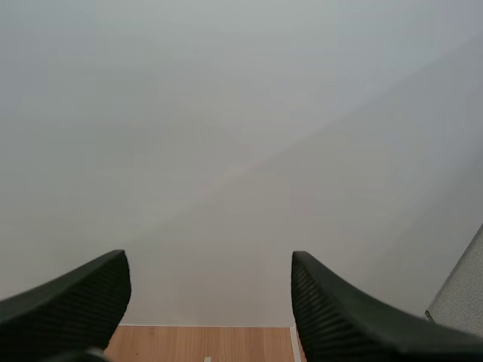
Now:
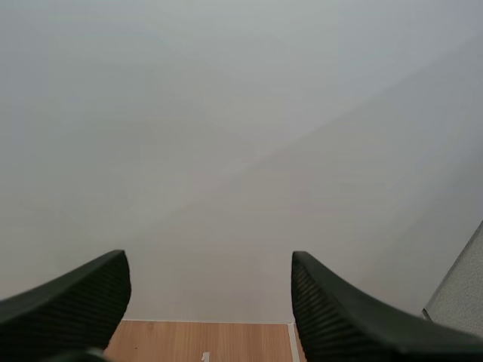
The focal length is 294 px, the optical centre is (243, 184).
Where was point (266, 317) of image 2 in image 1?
[267, 320]
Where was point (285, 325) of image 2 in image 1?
[287, 328]
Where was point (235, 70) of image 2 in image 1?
[232, 73]
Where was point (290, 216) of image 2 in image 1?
[290, 219]
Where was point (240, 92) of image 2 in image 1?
[237, 95]
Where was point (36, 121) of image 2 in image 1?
[34, 126]
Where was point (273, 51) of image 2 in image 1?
[270, 54]
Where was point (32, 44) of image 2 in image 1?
[29, 50]
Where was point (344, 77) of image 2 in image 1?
[341, 79]
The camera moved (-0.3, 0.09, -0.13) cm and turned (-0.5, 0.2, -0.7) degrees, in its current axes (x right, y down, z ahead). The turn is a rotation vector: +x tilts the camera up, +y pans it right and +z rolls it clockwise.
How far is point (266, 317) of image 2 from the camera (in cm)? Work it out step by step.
Same point in image 1: (267, 320)
Lens distortion: small
Corrected for the turn = (267, 320) rotated by (0.5, -0.2, 0.7) degrees = (264, 317)
Disparity in x = 264 - 266 = -2 px, too small to triangulate
Depth by eye ≈ 57.0 cm
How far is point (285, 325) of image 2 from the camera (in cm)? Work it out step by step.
Same point in image 1: (287, 328)
Lens distortion: small
Corrected for the turn = (287, 328) rotated by (0.5, -0.2, 0.7) degrees = (284, 325)
Disparity in x = 284 - 285 = -1 px, too small to triangulate
Depth by eye ≈ 58.0 cm
